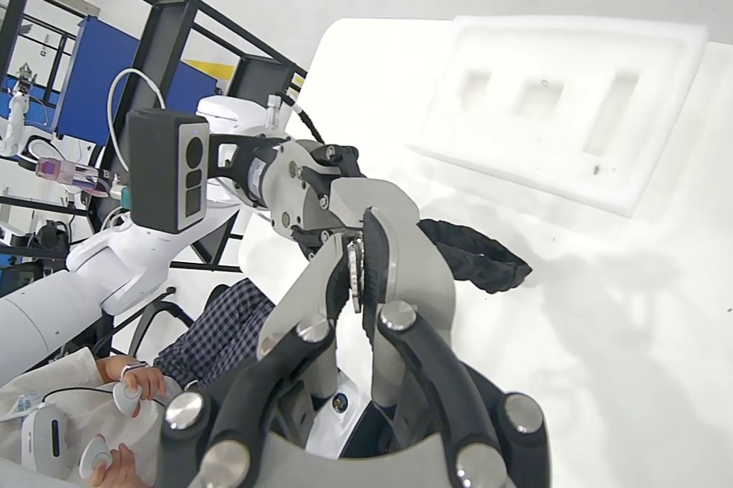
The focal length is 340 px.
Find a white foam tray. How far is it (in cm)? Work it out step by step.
Location: (563, 106)
Edges: (529, 186), (580, 17)
Size in the image = sqrt((580 - 529)^2 + (186 - 17)^2) = 177 px
Physical size ≈ 21.0 cm
Depth = focal length * physical size / size in the image = 340 * 21.0 / 177 = 40.3 cm
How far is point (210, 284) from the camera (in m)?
2.068
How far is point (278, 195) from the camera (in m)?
0.250
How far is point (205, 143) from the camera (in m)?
0.196
